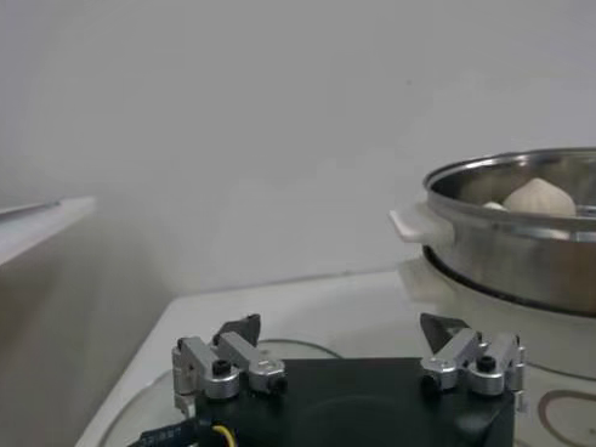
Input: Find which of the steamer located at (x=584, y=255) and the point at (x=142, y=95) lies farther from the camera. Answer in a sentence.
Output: The point at (x=142, y=95) is further.
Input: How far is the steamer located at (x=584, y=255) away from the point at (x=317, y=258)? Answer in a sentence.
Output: It comes to 0.505 metres.
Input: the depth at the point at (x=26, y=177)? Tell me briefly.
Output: Maybe 0.690 metres.
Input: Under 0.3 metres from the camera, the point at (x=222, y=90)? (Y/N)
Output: N
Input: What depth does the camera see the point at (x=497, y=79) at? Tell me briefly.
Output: About 0.637 metres.
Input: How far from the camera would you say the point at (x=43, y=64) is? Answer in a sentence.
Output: I'd say 0.635 metres.
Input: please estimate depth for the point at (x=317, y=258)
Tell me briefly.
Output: 0.732 metres.
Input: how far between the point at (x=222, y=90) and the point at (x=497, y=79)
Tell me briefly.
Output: About 0.448 metres, straight-line.
